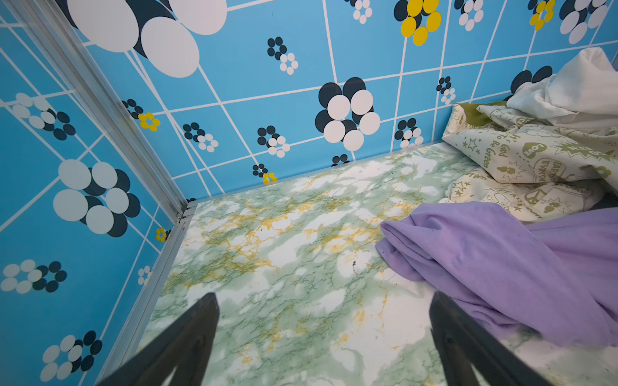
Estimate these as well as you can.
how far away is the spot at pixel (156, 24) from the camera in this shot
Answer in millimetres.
381 millimeters.
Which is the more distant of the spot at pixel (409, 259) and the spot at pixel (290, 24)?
The spot at pixel (290, 24), I'd say.
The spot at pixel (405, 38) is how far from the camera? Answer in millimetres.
The spot at pixel (405, 38) sits about 464 millimeters away.
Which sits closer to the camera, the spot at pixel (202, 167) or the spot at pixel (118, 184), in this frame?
The spot at pixel (118, 184), it seems.
